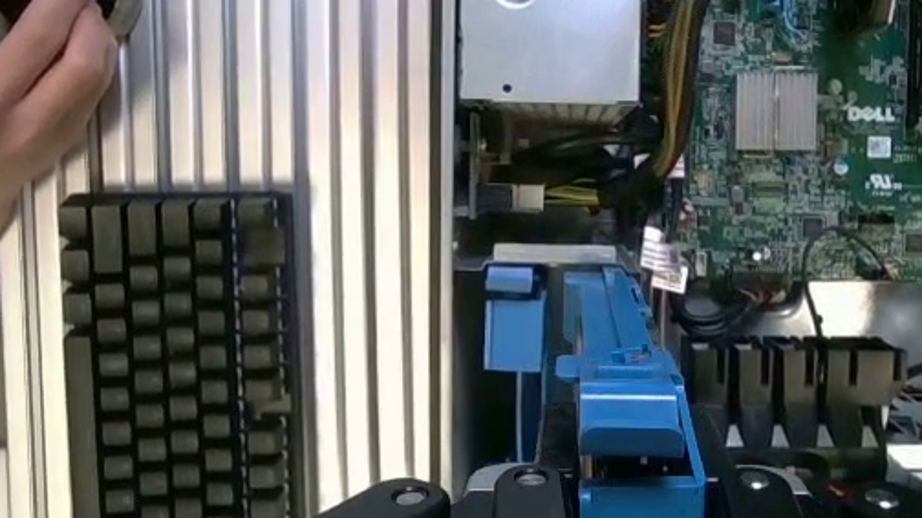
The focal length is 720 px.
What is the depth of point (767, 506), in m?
0.100
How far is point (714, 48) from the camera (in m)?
0.397
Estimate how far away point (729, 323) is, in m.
0.393
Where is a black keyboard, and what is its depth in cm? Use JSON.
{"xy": [180, 321], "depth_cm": 39.4}
